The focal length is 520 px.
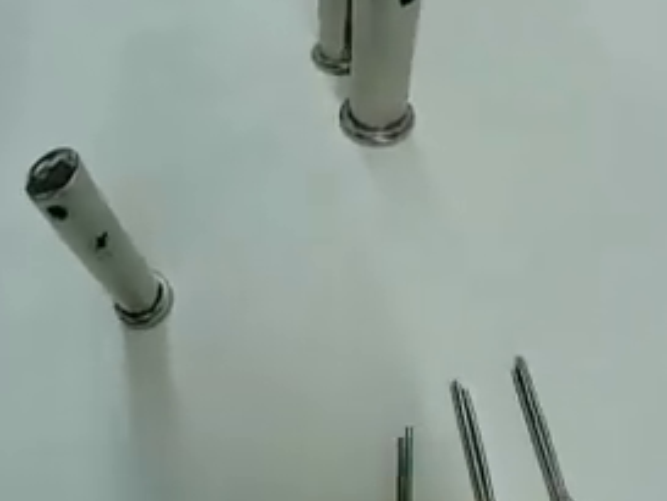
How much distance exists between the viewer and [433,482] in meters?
0.12

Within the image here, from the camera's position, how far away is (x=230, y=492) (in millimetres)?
122

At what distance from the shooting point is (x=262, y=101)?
18.9cm

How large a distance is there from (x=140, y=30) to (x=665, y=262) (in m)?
0.24

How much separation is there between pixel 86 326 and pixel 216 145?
76mm

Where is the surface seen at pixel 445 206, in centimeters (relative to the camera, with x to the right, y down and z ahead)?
(3.6, -1.4, 16.4)

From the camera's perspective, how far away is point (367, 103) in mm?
167

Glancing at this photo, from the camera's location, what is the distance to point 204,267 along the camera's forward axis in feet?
0.51

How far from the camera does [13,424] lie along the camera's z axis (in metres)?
0.13

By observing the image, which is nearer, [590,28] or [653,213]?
[653,213]

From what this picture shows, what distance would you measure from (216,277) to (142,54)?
0.394ft

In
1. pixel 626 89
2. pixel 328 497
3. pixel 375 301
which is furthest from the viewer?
pixel 626 89

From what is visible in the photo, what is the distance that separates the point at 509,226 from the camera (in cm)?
16.0

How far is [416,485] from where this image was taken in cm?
12.2

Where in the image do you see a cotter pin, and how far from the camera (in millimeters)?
(404, 470), 124 millimeters

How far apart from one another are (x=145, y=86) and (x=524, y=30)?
168mm

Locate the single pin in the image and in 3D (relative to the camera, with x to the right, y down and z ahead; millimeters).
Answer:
[101,240], at (-54, -3, 111)

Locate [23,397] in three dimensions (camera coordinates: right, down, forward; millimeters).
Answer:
(-96, 42, 134)

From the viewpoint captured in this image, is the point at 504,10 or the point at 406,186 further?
the point at 504,10
